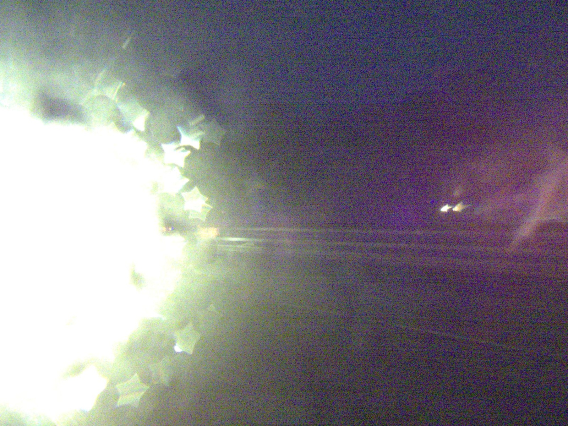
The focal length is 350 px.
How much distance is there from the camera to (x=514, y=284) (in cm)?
872

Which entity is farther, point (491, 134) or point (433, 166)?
point (433, 166)

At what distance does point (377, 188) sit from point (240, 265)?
85.7 ft

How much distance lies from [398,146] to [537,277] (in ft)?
125

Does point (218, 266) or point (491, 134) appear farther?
point (491, 134)

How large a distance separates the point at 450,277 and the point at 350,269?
10.2 feet

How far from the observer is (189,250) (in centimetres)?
1804

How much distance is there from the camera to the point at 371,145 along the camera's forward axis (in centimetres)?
4742

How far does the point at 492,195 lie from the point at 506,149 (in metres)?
4.36

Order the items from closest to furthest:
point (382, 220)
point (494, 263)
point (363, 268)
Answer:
point (494, 263)
point (363, 268)
point (382, 220)

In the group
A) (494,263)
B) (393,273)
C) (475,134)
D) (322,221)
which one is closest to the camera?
(494,263)

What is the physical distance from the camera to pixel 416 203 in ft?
143

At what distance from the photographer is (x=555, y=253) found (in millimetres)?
8071

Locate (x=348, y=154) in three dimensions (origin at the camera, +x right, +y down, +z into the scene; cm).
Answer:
(899, -792, 4923)

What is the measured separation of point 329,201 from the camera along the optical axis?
1606 inches

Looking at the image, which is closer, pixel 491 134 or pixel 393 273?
pixel 393 273

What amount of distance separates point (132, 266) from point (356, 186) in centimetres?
2656

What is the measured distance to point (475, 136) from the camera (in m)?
34.5

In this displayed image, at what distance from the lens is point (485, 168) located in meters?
36.4

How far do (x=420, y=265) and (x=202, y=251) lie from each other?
10574 millimetres

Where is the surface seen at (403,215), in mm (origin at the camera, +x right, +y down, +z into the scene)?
(13063, 299, 38158)

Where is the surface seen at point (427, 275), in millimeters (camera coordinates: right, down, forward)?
(4200, 1791, 10250)

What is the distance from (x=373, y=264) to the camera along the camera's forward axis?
439 inches
